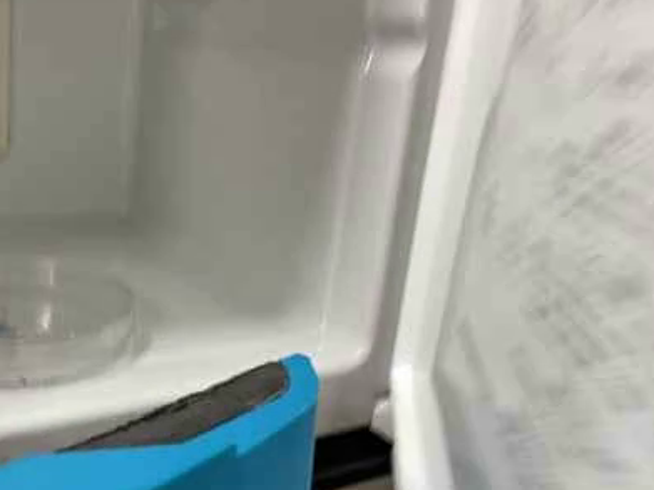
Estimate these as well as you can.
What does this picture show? It shows the white inside of what looks like a microwave, with a round clear plate on the left, an open door on the right, and a blue gripper finger with a dark grey pad at the bottom.
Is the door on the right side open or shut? The door is open.
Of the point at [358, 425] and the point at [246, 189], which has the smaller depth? the point at [358, 425]
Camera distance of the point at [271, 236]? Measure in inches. ~14.5 inches
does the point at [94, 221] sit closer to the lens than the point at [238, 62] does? nope
